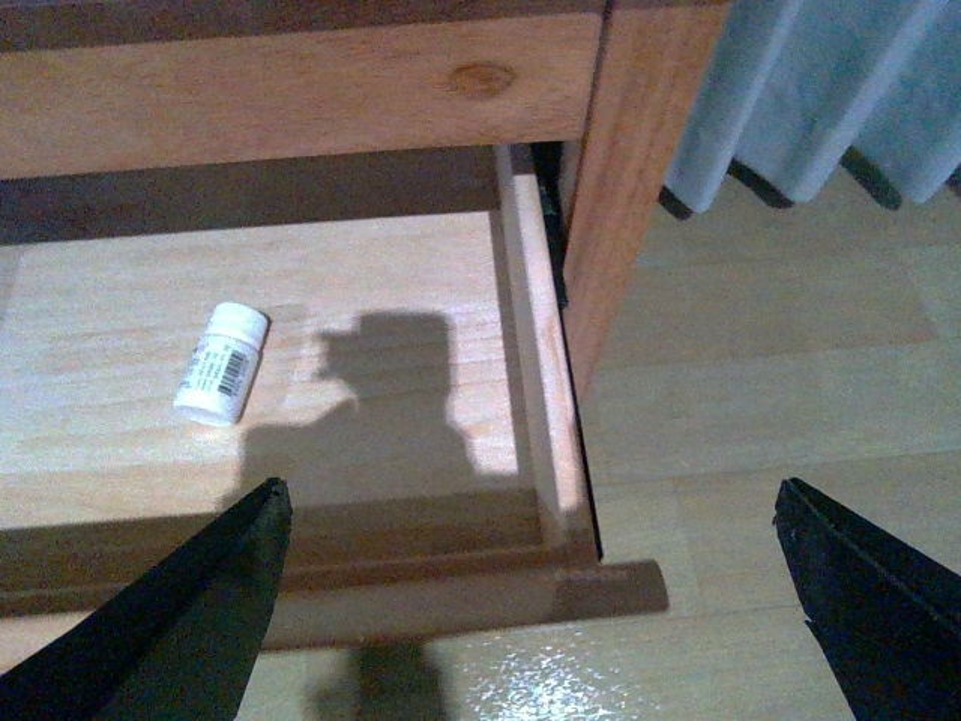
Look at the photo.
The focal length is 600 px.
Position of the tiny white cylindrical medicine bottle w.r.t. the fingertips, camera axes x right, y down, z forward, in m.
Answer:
(-0.130, -0.025, 0.182)
